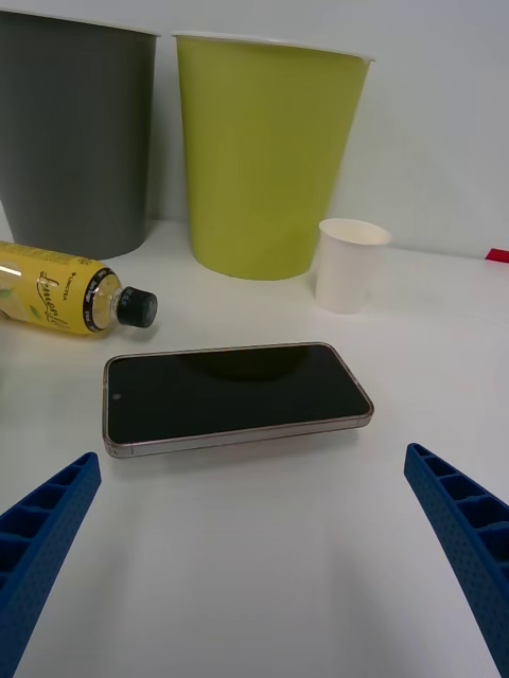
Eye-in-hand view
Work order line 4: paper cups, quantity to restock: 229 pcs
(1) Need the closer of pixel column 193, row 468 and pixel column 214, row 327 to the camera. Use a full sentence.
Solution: Depth-wise, of pixel column 193, row 468 and pixel column 214, row 327, the nearer is pixel column 193, row 468.
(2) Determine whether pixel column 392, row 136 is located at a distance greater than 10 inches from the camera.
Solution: Yes
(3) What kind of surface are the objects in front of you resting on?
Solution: A smooth white surface
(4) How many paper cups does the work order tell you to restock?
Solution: 229 pcs
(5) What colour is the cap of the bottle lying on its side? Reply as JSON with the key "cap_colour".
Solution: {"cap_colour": "black"}
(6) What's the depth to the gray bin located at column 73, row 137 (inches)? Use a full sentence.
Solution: The gray bin located at column 73, row 137 lies at roughly 15.6 inches from the camera.
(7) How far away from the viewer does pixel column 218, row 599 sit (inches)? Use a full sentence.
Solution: The image puts pixel column 218, row 599 at a depth of 7.6 inches.
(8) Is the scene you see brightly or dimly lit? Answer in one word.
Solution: Brightly
